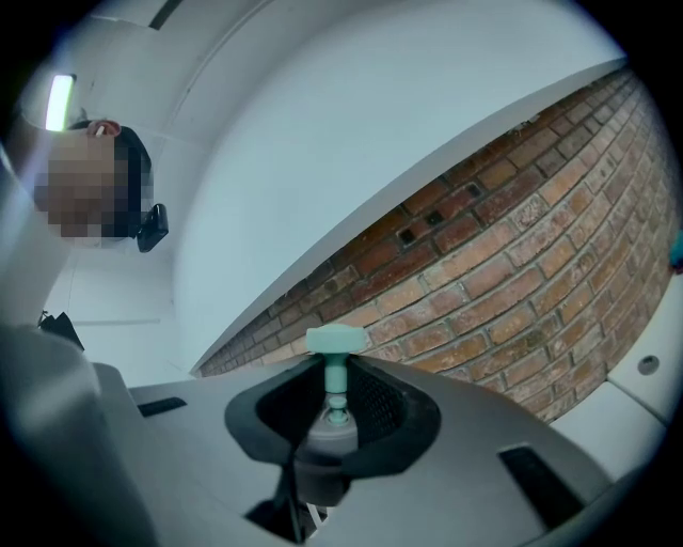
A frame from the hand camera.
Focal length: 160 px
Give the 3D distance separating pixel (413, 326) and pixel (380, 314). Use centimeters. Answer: Estimated: 8 cm.
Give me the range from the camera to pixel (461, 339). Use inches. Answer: I'd say 11 in.
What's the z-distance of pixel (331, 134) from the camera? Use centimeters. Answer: Around 31 cm.
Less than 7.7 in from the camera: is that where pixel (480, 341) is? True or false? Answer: false
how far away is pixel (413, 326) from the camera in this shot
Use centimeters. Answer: It's 34 cm away.
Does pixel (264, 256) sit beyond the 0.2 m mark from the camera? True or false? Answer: true
